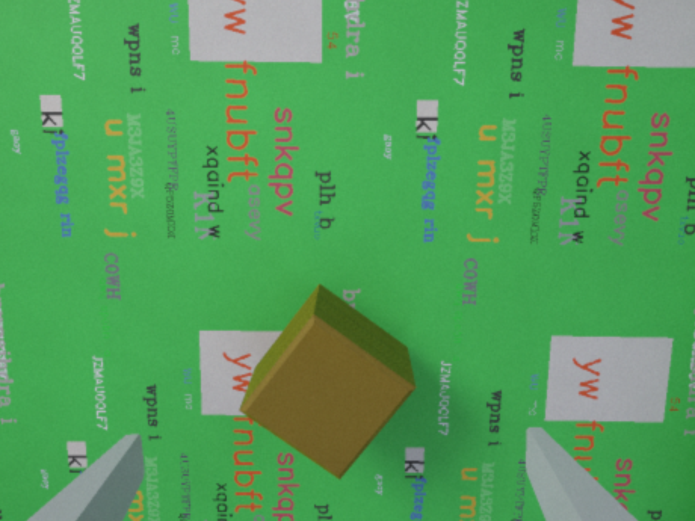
The estimated depth of the tray at 358,148 from the camera is 7.7 in.
Relative to the camera, point 209,255 sits at a depth of 8.0 in.
Between point 111,428 and the block at 330,382, the one that lies farther from the camera is point 111,428.
In camera coordinates, point 168,381 has a depth of 8.3 in.
